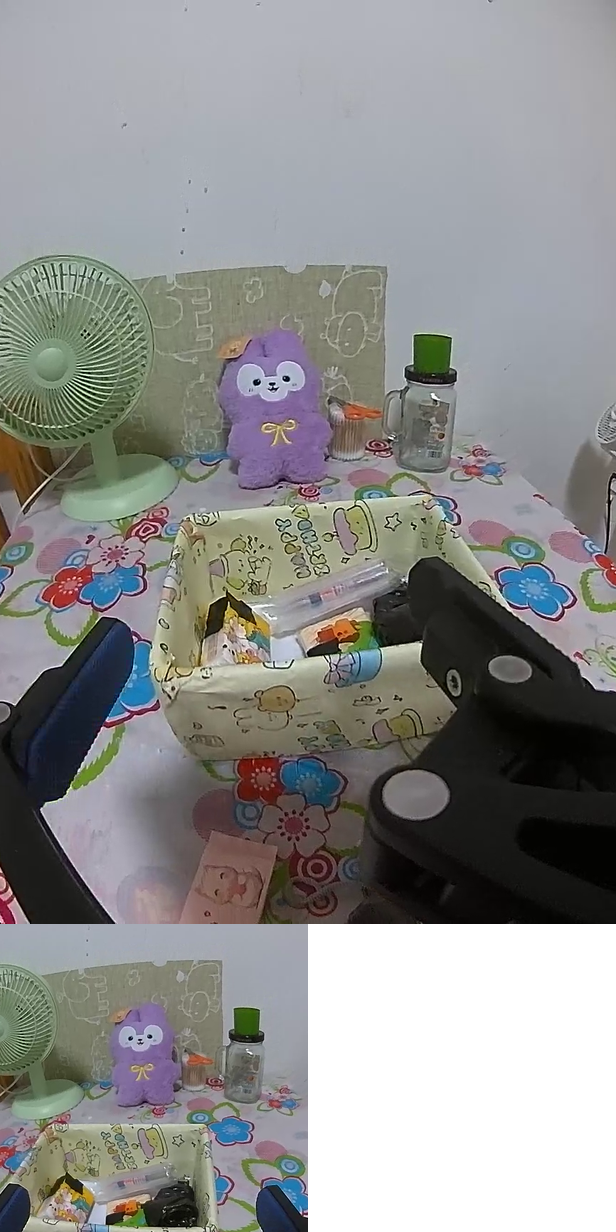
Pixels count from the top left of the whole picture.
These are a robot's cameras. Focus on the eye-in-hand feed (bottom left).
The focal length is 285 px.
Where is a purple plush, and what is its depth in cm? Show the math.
Location: (142, 1059)
Opposite edges: (112, 1056), (173, 1053)
Span in the image = √((173 − 112)² + (1056 − 1053)²) = 61 px
Actual span ≈ 12.4 cm
Depth = focal length × actual span / span in the image = 285 × 12.4 / 61 = 57.9 cm
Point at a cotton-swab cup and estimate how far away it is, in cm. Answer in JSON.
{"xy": [194, 1075], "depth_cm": 60.2}
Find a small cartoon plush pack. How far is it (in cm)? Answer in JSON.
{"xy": [66, 1202], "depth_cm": 29.9}
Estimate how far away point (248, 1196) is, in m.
0.336
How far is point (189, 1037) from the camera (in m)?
0.647
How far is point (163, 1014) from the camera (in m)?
0.600
